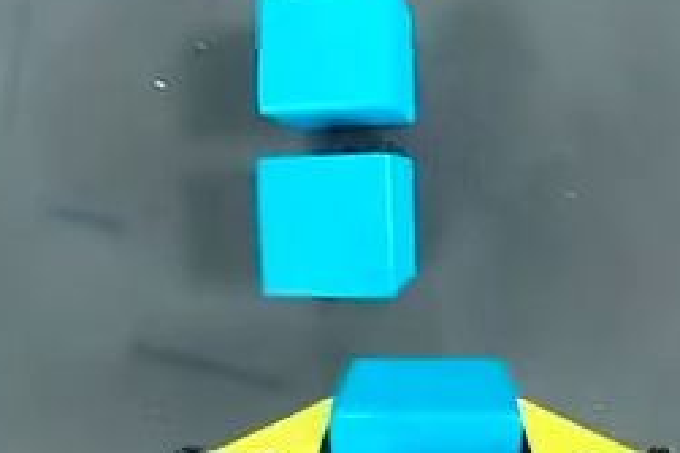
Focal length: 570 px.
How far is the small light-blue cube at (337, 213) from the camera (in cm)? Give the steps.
True size ≈ 3.0 cm
Edge pixels: (337, 155), (337, 297)
Apparent size = 297 − 155 = 142 px
Depth = focal length × true size ÷ apparent size = 570 × 3.0 ÷ 142 = 12.0 cm
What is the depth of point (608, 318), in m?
0.141
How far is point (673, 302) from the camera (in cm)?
13.9
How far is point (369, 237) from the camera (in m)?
0.118
